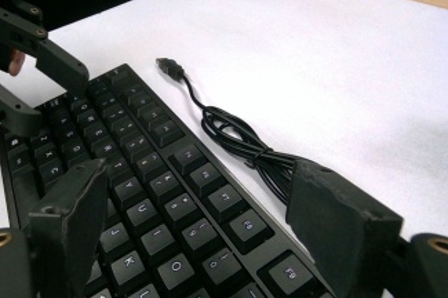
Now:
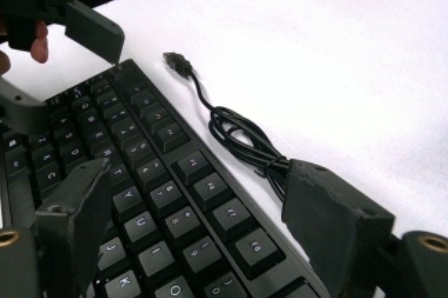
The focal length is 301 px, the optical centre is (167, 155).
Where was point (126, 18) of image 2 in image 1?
[119, 27]
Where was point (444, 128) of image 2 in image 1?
[410, 122]
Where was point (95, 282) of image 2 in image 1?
[101, 264]
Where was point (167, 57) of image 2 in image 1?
[160, 62]
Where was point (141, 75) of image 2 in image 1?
[136, 78]
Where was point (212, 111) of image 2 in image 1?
[205, 109]
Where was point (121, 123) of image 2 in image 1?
[120, 121]
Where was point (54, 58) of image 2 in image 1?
hidden
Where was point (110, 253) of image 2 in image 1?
[115, 237]
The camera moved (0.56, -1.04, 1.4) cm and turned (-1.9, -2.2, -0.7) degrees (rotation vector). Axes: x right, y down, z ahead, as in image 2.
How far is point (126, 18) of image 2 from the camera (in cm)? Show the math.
In image 1: (119, 27)
Lens distortion: small
Without the rotation = (119, 27) rotated by (1.9, 2.2, 0.7) degrees = (132, 15)
Disparity in x = 132 - 126 = 6 px, too small to triangulate
Depth ≈ 35.8 cm
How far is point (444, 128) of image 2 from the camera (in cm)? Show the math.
In image 1: (410, 122)
Lens distortion: small
Without the rotation = (410, 122) rotated by (1.9, 2.2, 0.7) degrees = (431, 114)
Disparity in y = 114 - 128 = -14 px
Pixels from centre = 114 - 155 = -41 px
Depth = (focal length · move down - pixels from centre · move ahead) / disparity = (301 · (-1.04) - (-41) · 1.4) / (-14) = (-313.04 - (-57.4)) / (-14) = -255.64 / (-14) = 18.3 cm
